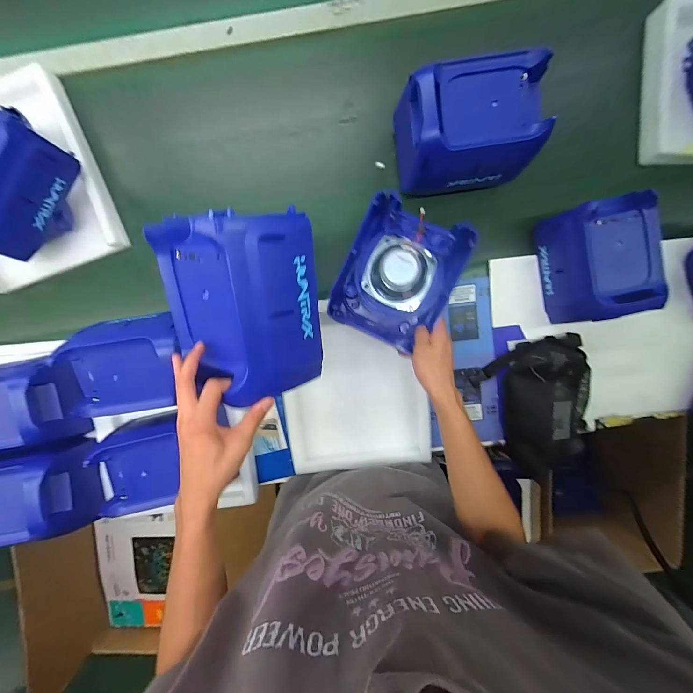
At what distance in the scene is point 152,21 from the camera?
2.262 ft

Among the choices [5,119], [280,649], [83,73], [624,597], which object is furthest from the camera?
[83,73]

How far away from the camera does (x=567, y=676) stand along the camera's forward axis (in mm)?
208

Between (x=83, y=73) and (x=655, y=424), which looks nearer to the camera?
(x=83, y=73)

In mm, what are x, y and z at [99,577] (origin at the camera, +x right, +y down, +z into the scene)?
(-803, 752, 997)

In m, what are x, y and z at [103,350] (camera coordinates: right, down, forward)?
(-0.405, 0.007, 0.510)

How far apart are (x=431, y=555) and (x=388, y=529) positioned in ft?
0.294

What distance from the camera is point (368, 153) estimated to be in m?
0.608

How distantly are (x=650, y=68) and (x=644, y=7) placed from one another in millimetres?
179

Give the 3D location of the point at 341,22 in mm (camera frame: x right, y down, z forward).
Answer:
(-11, -652, 617)

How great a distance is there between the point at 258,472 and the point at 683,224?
123.1 centimetres

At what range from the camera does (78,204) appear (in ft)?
1.980

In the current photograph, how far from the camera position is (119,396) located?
54.8cm

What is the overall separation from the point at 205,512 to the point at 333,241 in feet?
1.870

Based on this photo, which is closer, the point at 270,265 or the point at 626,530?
the point at 270,265

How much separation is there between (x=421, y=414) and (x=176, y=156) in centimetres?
74.0

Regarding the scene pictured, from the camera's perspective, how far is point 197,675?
238 millimetres

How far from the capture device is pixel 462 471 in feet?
1.443

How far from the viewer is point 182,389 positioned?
34.1 cm

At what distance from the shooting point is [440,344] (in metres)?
0.457

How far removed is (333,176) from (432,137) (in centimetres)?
22.9

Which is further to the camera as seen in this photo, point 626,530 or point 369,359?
point 626,530

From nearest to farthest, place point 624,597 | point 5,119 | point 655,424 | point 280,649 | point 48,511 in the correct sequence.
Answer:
point 280,649 < point 624,597 < point 5,119 < point 48,511 < point 655,424
